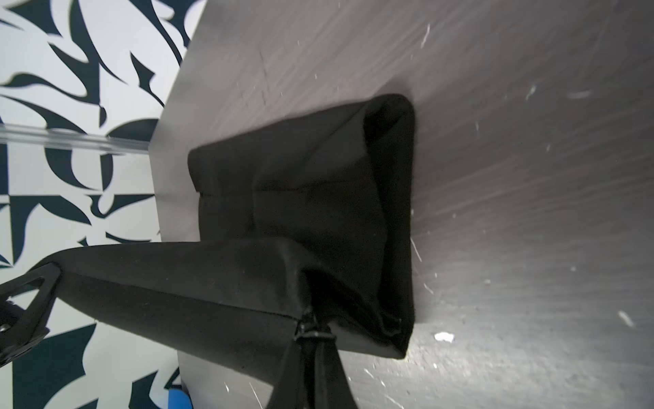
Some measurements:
**Question:** Estimate depth: point (192, 197). Tell me briefly.
**Answer:** Maybe 47.9 cm.

**Question:** what is distance of point (480, 122) to the camera
Answer in a sentence.
**Answer:** That's 13.6 cm.

**Question:** which of point (448, 338) and point (170, 17) does the camera see from farther away
Tell me briefly.
**Answer:** Probably point (170, 17).

**Question:** For this image, determine the depth of point (132, 63). Tell me briefly.
**Answer:** Estimated at 50.4 cm.

**Question:** Is point (121, 153) farther from the camera than point (497, 206), or is it the other way around? Answer in a sentence.
**Answer:** I'd go with point (121, 153).

